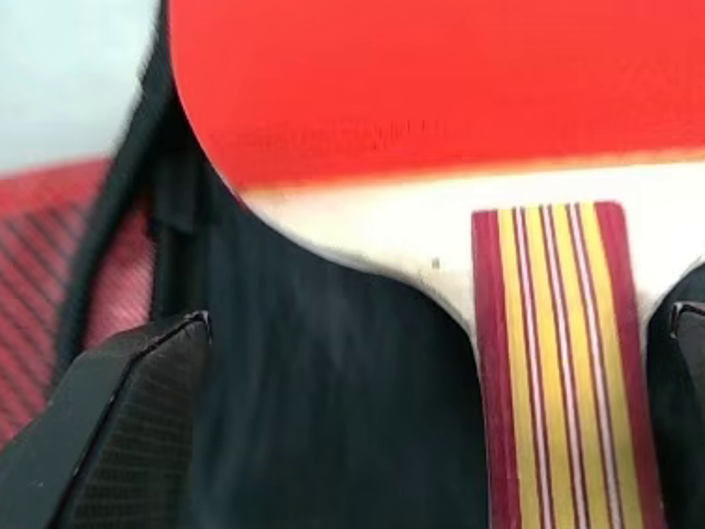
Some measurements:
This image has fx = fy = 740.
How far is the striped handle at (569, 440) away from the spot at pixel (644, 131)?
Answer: 5.8 cm
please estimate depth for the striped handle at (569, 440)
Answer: 11.4 cm
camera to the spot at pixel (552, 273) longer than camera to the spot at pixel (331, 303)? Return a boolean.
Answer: false
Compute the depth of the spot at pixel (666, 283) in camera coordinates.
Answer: 12.2 cm
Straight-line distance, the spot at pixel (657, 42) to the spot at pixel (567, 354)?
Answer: 6.4 cm
